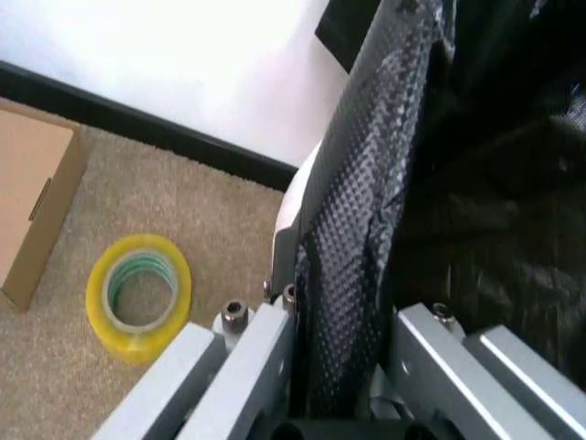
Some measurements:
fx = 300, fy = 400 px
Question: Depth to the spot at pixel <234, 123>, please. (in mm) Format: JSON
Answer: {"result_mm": 484}

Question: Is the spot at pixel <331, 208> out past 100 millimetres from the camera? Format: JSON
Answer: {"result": false}

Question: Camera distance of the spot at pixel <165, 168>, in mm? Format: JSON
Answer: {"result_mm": 506}

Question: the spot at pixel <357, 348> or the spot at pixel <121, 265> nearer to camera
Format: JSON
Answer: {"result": "spot at pixel <357, 348>"}

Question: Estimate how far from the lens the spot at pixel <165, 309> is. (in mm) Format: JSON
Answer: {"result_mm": 410}

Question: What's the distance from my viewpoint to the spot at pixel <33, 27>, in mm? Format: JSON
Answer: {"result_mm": 400}

